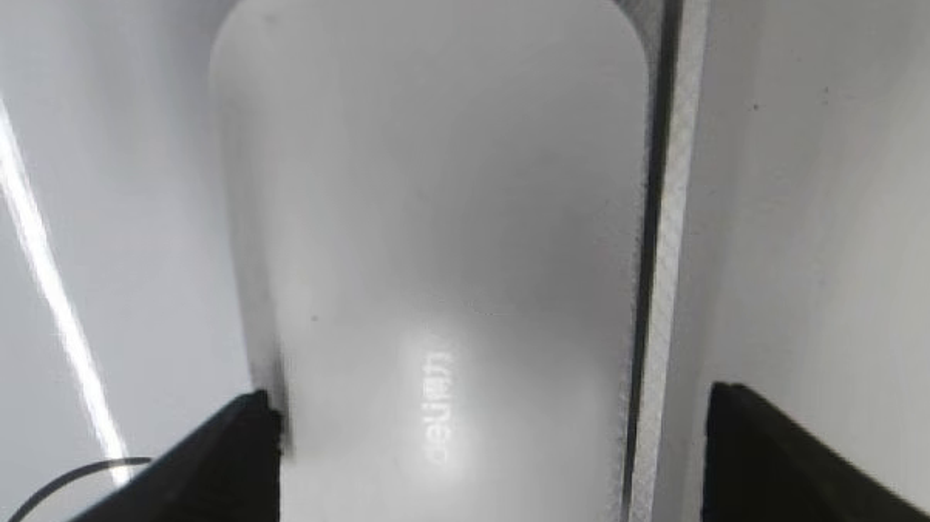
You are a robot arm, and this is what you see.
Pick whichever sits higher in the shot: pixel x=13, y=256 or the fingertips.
Pixel x=13, y=256
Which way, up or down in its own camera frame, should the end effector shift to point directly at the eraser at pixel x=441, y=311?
Up
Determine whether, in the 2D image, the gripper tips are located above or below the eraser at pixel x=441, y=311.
Below
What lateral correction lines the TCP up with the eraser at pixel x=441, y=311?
Left 0.8 cm
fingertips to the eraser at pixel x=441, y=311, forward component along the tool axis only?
0.9 cm
